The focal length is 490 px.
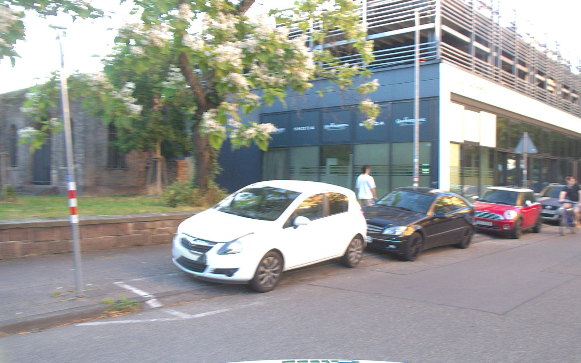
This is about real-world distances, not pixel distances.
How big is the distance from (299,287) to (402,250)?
331 centimetres

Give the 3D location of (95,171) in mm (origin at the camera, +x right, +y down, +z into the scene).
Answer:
(-9951, -315, 24289)

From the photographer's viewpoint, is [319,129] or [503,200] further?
[319,129]

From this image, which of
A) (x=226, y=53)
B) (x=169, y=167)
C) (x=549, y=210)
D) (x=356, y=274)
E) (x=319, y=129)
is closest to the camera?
(x=226, y=53)

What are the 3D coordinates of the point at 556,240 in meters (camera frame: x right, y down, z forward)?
(7.42, 1.67, 13.89)

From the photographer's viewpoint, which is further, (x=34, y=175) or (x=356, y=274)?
(x=34, y=175)

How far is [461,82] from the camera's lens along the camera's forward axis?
64.4 feet

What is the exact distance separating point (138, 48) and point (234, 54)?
126cm

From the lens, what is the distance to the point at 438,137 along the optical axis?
18.6 m

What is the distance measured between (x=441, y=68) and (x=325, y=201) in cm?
1207

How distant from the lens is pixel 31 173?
1087 inches

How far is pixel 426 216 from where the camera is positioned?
35.5 ft

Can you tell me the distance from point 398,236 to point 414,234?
51cm

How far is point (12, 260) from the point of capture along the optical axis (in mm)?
7981

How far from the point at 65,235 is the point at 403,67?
1456cm

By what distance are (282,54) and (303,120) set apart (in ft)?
47.0

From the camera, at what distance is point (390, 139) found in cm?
1977

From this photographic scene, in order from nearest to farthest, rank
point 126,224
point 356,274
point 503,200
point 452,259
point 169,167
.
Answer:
point 356,274
point 126,224
point 452,259
point 503,200
point 169,167

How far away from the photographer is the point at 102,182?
24.6 m

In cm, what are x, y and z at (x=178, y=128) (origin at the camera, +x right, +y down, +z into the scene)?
(-571, -234, 2386)

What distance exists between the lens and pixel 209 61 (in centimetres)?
639

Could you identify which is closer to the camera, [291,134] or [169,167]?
[291,134]

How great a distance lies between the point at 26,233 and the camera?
329 inches
